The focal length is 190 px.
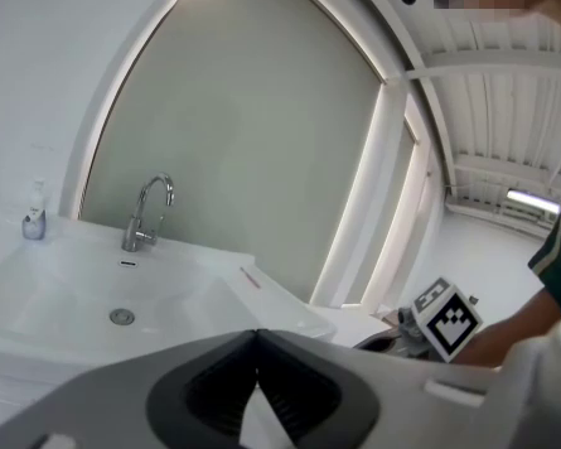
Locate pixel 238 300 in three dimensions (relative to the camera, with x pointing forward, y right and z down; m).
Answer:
(0.505, -0.115, 0.218)

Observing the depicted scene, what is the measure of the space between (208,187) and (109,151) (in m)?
0.423

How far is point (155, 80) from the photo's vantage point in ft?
1.805

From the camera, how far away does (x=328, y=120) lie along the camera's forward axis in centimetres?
114.4

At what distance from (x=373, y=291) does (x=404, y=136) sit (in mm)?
1817

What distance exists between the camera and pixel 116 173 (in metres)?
0.541

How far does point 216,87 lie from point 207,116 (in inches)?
5.59

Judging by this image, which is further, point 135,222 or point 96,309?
point 135,222

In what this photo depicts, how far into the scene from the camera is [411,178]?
215.4 centimetres

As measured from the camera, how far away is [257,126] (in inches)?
34.05

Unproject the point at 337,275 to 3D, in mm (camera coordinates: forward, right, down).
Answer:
(1432, 444, 387)

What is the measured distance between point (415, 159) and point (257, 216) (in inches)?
90.24

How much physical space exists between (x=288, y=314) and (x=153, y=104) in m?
0.896

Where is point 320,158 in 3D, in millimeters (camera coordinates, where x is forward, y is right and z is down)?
(1168, 255, -411)

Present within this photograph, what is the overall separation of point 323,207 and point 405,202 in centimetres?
151.7

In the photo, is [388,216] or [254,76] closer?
[254,76]

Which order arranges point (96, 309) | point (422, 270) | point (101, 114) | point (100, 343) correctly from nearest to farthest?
1. point (100, 343)
2. point (96, 309)
3. point (101, 114)
4. point (422, 270)

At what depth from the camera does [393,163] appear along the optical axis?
151.5 cm

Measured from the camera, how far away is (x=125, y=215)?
585 millimetres

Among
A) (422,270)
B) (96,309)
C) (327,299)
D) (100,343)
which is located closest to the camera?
(100,343)

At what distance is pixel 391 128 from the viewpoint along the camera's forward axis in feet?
4.584

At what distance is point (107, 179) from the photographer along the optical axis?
1.718 ft

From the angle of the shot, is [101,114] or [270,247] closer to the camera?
[101,114]
